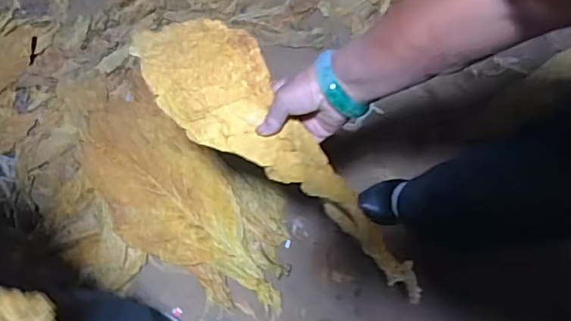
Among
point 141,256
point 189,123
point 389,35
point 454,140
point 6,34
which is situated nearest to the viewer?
point 389,35

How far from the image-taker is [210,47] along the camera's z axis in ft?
2.07

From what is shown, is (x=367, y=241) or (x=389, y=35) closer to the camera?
(x=389, y=35)

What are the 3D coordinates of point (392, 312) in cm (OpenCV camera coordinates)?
(20.3, 29.0, 101.6)

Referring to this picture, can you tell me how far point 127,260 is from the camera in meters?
1.00

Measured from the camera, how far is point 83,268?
99.7cm

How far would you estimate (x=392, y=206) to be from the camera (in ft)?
3.42

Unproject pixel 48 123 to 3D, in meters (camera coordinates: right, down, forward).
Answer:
(-0.517, -0.081, 1.125)

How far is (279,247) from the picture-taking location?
3.390 feet

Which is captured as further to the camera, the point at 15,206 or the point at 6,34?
the point at 6,34

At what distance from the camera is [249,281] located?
39.11 inches

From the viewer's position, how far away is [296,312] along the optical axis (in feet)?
3.29

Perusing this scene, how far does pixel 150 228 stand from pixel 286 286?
29.0 centimetres

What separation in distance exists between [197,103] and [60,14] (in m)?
0.82

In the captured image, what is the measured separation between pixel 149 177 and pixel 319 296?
412mm

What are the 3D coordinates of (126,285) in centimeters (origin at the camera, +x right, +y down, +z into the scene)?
(-30.7, 24.2, 100.2)

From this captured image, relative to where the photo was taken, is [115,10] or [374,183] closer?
[374,183]

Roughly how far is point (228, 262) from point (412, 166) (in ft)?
1.38

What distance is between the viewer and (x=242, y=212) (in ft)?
3.41

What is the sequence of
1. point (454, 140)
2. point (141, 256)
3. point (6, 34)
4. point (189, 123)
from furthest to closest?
point (6, 34) → point (454, 140) → point (141, 256) → point (189, 123)

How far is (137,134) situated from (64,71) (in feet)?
0.82

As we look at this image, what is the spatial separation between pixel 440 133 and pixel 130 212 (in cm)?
66.4

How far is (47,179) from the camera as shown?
108.9cm
